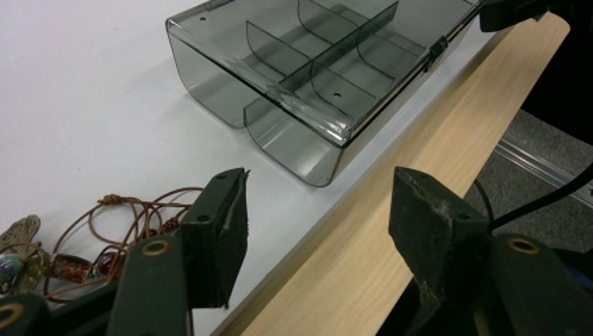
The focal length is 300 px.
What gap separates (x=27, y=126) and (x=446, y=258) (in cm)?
22.4

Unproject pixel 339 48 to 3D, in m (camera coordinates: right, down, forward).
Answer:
(0.029, -0.083, 0.210)

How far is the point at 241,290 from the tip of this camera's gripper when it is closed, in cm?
6.5

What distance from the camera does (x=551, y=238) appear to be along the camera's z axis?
79.6cm

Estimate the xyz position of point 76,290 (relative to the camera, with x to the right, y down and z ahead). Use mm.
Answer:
(-92, 51, 125)

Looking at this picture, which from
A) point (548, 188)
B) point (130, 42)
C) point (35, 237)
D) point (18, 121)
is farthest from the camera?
point (548, 188)

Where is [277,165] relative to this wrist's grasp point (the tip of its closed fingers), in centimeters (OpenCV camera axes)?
(-2.1, -0.9, 6.4)

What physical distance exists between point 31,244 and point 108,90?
4.49 inches

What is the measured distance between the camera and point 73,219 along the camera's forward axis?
0.149m

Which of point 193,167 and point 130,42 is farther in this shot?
point 130,42

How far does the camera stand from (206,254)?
6.7 centimetres

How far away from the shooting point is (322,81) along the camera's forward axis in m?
0.210

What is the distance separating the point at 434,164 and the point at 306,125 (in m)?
0.123

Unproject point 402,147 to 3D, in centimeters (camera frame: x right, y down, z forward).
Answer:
(7.6, -1.5, 21.9)

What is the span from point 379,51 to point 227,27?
0.370 feet

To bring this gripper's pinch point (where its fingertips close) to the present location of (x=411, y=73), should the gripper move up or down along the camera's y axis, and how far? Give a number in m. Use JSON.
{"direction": "up", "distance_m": 0.058}

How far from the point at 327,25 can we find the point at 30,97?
20.9cm

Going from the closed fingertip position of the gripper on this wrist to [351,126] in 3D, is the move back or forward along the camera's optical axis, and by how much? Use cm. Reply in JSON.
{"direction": "forward", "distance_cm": 2.1}

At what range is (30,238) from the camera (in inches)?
4.83

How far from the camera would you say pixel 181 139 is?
0.599ft

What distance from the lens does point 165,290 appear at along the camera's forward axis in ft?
0.175

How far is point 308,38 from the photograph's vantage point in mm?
246

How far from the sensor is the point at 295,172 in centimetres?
16.9

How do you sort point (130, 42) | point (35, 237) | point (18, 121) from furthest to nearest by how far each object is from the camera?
point (130, 42), point (18, 121), point (35, 237)

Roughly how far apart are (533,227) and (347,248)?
881 millimetres

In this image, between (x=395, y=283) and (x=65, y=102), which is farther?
(x=65, y=102)

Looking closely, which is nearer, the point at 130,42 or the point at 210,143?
the point at 210,143
